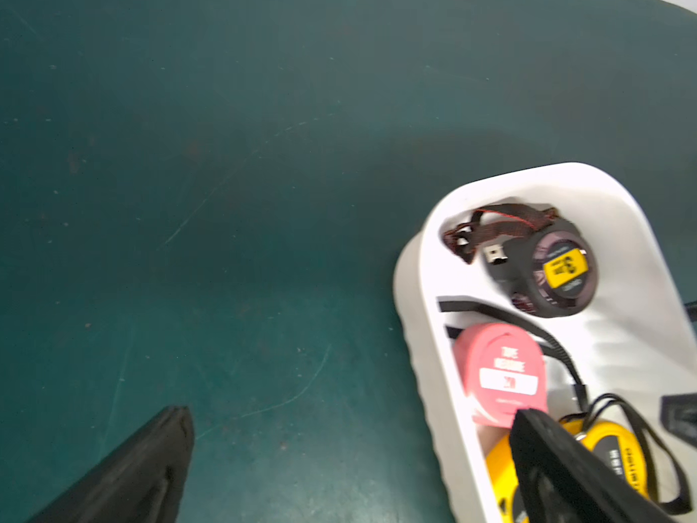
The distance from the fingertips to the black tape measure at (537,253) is 160 millimeters.
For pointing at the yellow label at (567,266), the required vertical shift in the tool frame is down.
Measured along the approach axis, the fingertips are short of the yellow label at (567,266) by 115 millimeters.
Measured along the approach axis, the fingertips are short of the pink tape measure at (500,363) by 80 millimeters.
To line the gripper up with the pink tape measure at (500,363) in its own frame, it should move 84 millimeters to the right and 59 millimeters down.
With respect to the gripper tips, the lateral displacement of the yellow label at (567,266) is 131 millimeters to the right.
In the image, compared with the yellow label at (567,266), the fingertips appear lower.
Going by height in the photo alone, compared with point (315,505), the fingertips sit higher.
